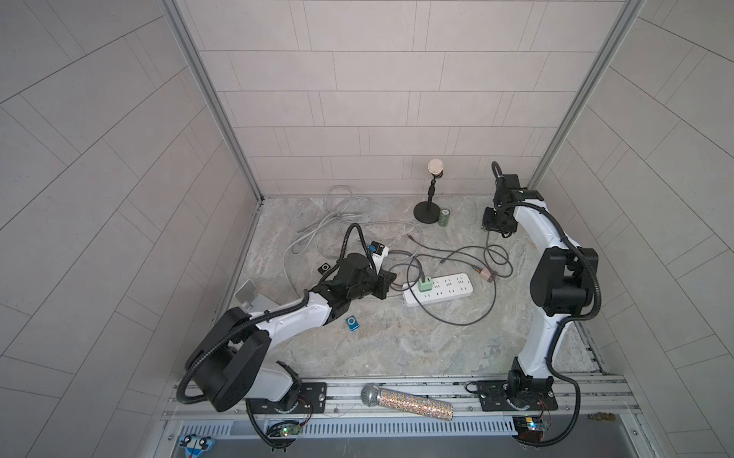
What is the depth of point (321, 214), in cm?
114.7
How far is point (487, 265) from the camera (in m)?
0.96
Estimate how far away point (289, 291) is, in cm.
92.8
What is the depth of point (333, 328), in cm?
85.8
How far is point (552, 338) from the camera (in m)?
0.58
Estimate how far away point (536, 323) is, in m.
0.62
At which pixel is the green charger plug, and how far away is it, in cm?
(425, 286), 88.0 cm
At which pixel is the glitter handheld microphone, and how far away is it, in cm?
(371, 395), 70.1 cm
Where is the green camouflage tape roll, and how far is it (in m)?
(444, 214), 1.067 m
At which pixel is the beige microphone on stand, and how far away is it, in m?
(427, 212), 1.138 m
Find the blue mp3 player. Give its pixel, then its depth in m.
(352, 323), 0.854 m
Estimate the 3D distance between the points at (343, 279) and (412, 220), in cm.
54.1
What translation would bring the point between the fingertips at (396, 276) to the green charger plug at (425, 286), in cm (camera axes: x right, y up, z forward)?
9.3, -4.0, 4.8
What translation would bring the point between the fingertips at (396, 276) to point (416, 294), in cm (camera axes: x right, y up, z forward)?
6.5, -7.1, 6.3
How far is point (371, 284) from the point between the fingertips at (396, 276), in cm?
12.3
